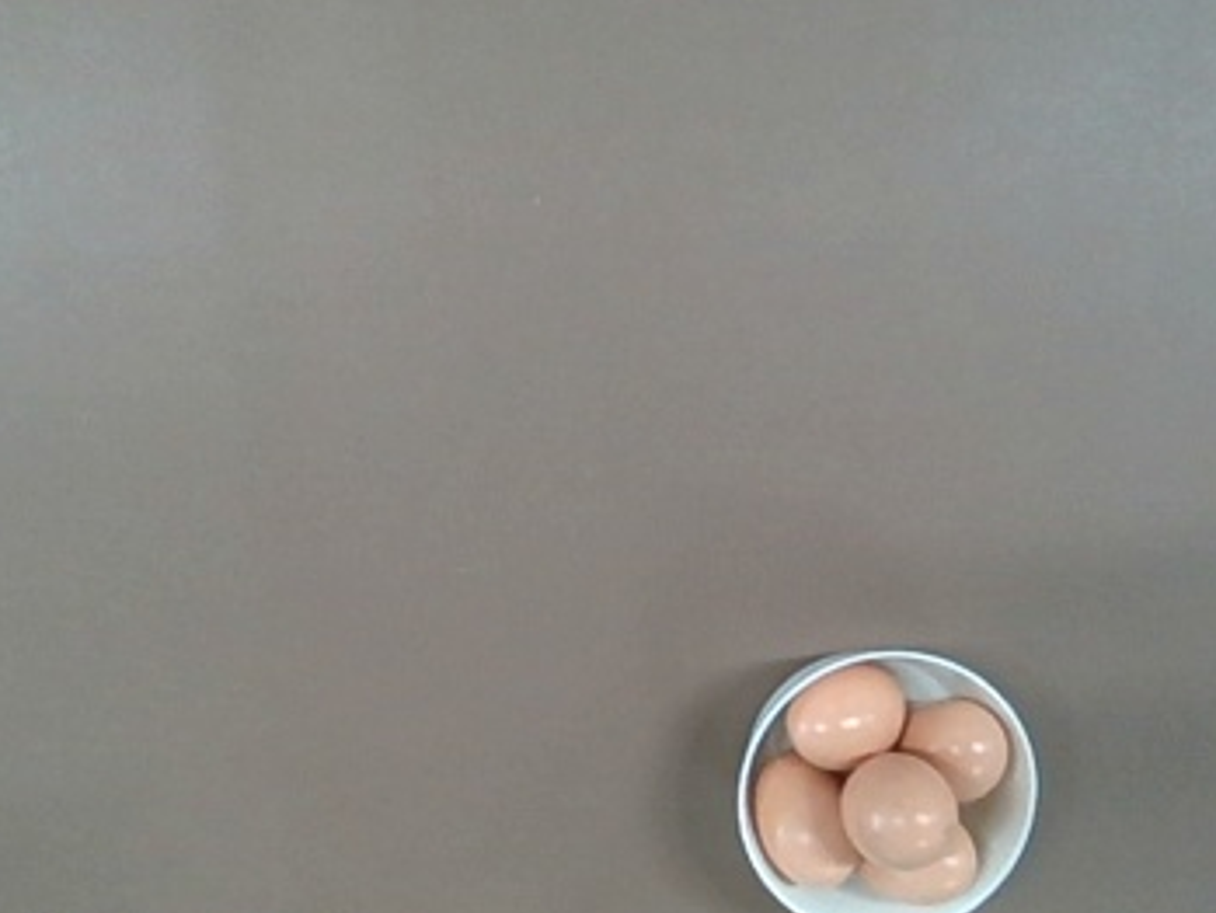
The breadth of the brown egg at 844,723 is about 35 millimeters.
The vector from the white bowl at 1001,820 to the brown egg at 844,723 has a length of 83 millimeters.
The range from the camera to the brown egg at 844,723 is 527 millimeters.
